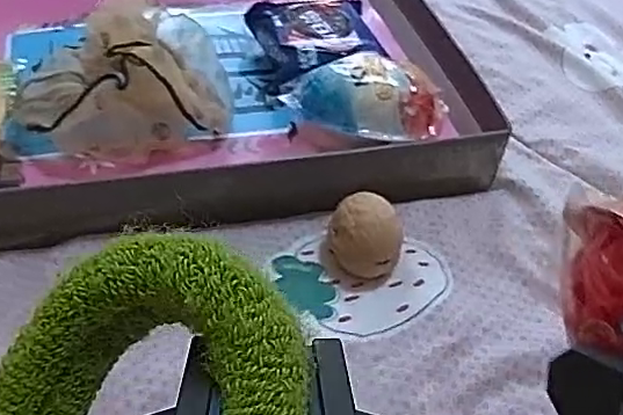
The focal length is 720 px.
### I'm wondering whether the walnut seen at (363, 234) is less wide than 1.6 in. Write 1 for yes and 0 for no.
1

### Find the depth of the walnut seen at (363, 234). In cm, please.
27.5

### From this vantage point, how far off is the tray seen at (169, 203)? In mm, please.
293

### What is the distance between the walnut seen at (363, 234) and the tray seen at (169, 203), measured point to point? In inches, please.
3.2

